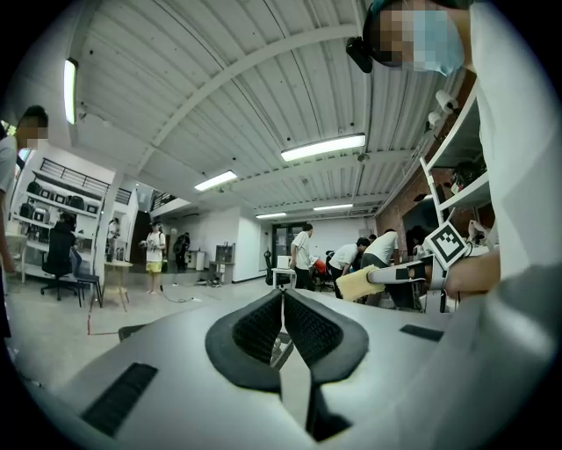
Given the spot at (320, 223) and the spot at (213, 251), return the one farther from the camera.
The spot at (320, 223).
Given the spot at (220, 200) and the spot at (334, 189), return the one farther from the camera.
The spot at (220, 200).
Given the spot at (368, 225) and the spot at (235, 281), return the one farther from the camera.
The spot at (368, 225).
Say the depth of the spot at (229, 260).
Approximately 14.1 ft.
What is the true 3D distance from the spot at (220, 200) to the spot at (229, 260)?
Estimated: 7.0 ft.
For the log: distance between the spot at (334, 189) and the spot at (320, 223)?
Approximately 7.5 ft.
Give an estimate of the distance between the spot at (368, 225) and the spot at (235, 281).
I get 18.3 ft.
